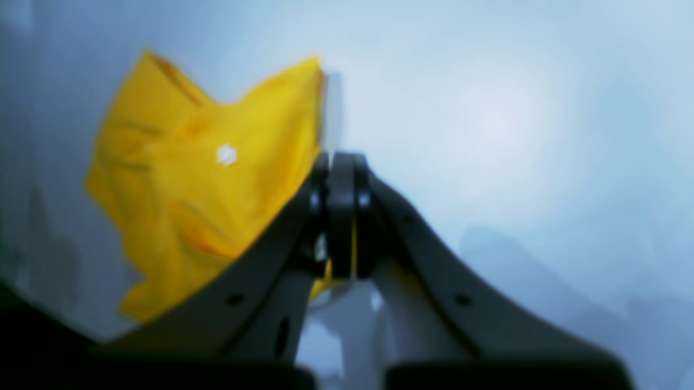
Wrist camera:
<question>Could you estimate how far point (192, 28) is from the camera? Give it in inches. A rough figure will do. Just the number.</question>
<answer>11</answer>
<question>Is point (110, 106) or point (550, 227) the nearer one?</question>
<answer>point (550, 227)</answer>
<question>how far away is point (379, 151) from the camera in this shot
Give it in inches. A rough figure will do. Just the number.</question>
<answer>9</answer>
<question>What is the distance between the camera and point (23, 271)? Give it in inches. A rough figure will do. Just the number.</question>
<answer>16</answer>
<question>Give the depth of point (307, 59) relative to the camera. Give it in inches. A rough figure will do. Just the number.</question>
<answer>9</answer>
